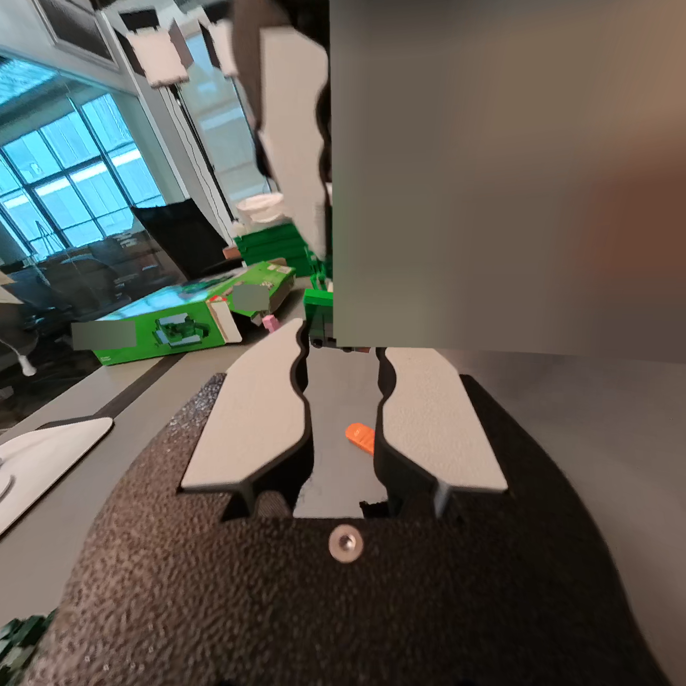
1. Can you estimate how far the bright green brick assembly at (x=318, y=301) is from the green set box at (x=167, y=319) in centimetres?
41.9 cm.
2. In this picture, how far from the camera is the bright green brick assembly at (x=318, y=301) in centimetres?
11.3 cm.
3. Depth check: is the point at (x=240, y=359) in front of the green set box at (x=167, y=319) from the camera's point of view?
Yes.
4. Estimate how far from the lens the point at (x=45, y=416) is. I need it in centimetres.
40.0 cm.
